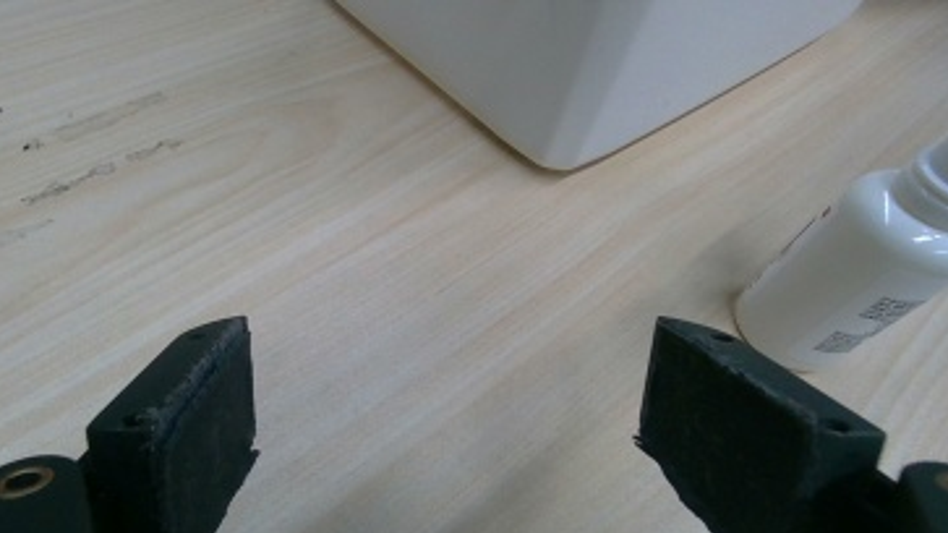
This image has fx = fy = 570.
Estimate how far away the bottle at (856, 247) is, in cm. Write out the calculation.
Physical size: about 3.0 cm
Edges: (829, 209), (903, 314)
Apparent size = sqrt((903 - 829)^2 + (314 - 209)^2) = 128 px
Distance = focal length * physical size / apparent size = 570 * 3.0 / 128 = 13.4 cm
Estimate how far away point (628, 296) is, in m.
0.174
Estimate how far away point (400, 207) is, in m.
0.186
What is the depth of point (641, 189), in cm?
20.1
